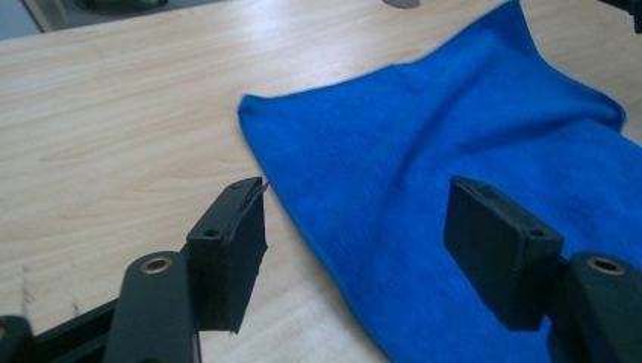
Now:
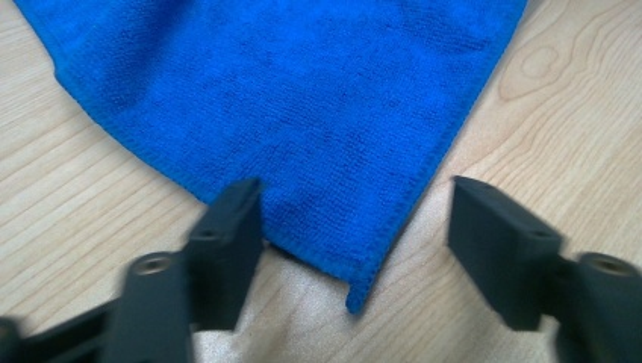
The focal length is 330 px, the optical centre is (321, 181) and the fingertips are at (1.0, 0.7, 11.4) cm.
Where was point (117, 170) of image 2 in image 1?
[351, 352]
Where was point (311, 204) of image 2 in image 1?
out of view
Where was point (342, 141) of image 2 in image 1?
out of view
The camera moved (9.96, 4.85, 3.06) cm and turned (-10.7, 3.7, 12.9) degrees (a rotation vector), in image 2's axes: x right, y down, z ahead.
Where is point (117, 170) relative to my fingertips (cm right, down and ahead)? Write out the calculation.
Same point in image 1: (351, 352)
Lens distortion: small
With the camera's turn undone = (351, 352) rotated by (10.7, -3.7, -12.9) degrees = (356, 272)
Shift in x = 356 - 117 = 239 px
Pixels from centre = 356 - 321 = 35 px
Depth = (focal length * move right - pixels from centre * move ahead) / shift = (330 * 9.96 - 35 * 3.06) / 239 = (3286.8 - 107.1) / 239 = 3179.7 / 239 = 13.3 cm
Right of the camera = (x - centre x) * depth / focal length = (117 - 321) * 13.3 / 330 = -8.2 cm
Down from the camera = (y - centre y) * depth / focal length = (170 - 181) * 13.3 / 330 = -0.4 cm
Offset = (right, down, depth) - fingertips = (-8.2, -0.4, 13.3) - (1.0, 0.7, 11.4) = (-9.2, -1.1, 1.9) cm
Would the fingertips close on that exact spot? no
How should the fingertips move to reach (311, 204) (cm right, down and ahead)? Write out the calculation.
Same point in image 1: out of view, so can't triangulate
Estimated depth: about 10.1 cm
Right of the camera = (x - centre x) * depth / focal length = (311 - 321) * 10.1 / 330 = -0.3 cm
Down from the camera = (y - centre y) * depth / focal length = (204 - 181) * 10.1 / 330 = 0.7 cm
Offset = (right, down, depth) - fingertips = (-0.3, 0.7, 10.1) - (1.0, 0.7, 11.4) = (-1.3, 0.0, -1.3) cm
Would the fingertips close on that exact spot? yes
